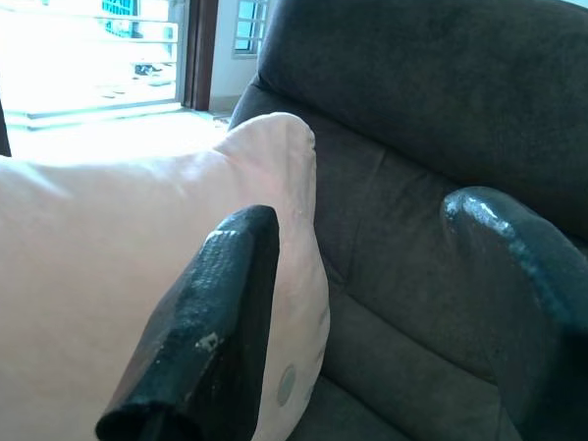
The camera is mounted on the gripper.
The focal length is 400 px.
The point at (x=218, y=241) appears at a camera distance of 7.5 cm.
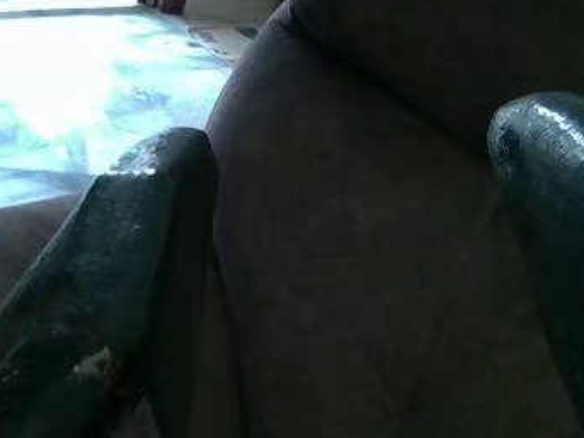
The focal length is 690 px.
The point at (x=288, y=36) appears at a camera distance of 57.5 cm.
